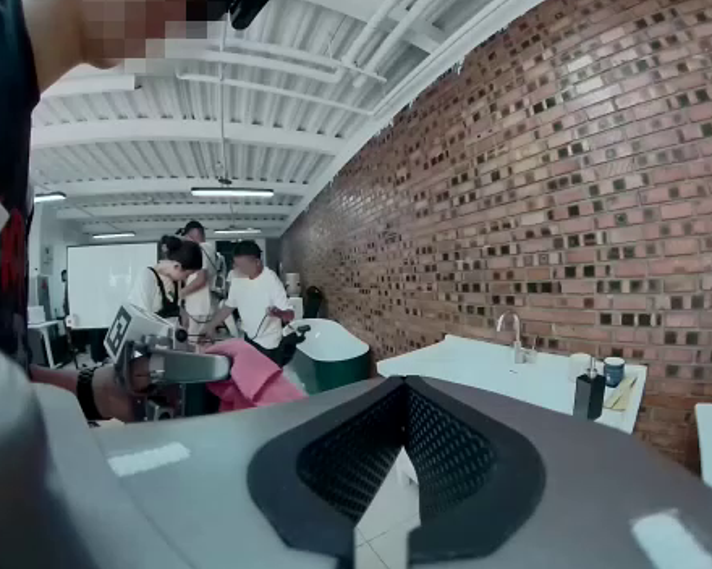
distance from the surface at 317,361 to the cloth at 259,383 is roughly 7 feet
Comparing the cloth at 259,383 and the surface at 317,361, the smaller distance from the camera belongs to the cloth at 259,383.
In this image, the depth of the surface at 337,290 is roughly 10 feet.
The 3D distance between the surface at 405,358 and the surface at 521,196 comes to 3 feet.
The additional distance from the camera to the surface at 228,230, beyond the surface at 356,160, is 10 feet.
